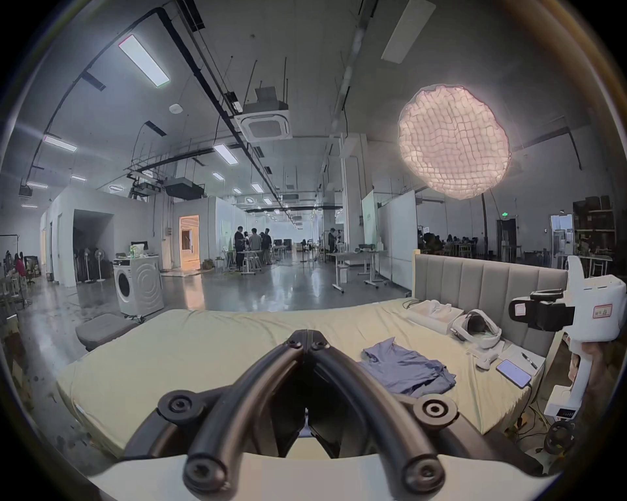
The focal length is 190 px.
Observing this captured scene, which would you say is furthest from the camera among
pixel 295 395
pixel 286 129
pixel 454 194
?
pixel 286 129

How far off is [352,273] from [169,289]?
490.3 centimetres

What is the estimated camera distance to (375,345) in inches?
27.86

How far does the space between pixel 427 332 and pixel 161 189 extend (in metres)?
8.67

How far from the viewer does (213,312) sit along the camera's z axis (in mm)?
1175

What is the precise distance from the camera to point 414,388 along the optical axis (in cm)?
41.9

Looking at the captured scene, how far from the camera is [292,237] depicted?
728.4 cm

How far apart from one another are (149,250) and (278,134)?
6561mm

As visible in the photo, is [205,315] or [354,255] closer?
[205,315]

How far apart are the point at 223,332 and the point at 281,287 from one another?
10.226 feet

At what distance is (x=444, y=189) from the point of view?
3.781 feet

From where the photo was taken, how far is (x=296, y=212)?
7280mm

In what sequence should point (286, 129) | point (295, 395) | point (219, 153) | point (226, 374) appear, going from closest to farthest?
point (295, 395) → point (226, 374) → point (286, 129) → point (219, 153)

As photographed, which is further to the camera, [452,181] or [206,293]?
[206,293]

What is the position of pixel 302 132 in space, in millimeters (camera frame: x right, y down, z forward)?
(-404, -4347, 5862)

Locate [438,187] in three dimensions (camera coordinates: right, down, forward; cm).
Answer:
(97.7, -50.1, 119.2)

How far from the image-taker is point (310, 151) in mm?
6885

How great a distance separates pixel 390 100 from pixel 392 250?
4.35 metres

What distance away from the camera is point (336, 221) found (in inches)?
281.79

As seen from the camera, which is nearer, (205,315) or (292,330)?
(292,330)

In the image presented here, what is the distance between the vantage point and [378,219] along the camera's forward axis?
4.41m

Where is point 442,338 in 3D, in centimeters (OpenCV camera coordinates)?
(60.7, 41.4, 67.8)

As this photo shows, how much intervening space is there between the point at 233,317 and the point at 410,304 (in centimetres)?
123.6
